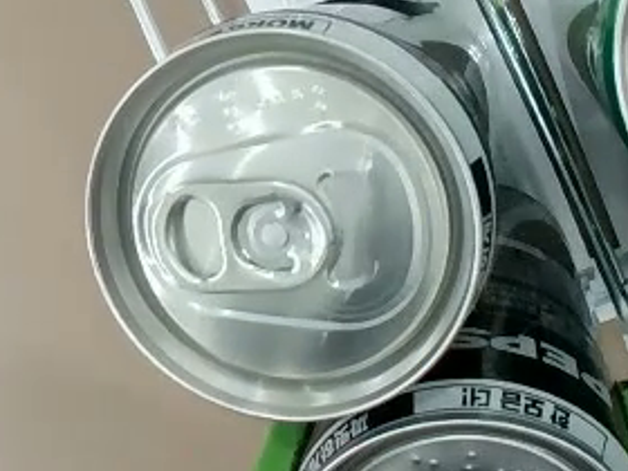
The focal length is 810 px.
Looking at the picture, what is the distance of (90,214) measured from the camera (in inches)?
4.31

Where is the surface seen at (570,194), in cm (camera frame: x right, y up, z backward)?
(7.5, 1.2, -23.0)

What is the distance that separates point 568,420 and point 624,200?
0.462 ft

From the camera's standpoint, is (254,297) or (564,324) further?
(564,324)

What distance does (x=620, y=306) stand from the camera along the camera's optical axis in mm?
242

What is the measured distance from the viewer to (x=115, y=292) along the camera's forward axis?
0.112 metres

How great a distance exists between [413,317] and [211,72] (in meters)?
0.041

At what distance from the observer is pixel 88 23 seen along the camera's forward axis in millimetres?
259

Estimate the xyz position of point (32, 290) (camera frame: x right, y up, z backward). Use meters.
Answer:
(-0.106, -0.022, -0.296)

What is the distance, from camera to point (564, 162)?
8.99 inches

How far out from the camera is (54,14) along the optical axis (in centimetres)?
26.1

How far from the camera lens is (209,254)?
0.108 metres

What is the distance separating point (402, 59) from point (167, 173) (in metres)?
0.035

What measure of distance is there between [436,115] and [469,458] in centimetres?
4.6

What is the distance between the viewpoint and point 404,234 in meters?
0.102

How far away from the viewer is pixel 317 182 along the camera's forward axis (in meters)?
0.101

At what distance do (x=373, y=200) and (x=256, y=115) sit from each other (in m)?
0.018

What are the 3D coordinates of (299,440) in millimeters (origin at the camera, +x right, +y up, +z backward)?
(-2, -33, -126)

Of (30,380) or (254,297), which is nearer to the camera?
(254,297)

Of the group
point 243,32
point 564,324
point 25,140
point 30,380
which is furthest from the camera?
point 30,380

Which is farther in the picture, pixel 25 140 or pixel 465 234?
pixel 25 140

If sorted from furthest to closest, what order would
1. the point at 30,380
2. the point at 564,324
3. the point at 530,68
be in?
the point at 30,380
the point at 530,68
the point at 564,324
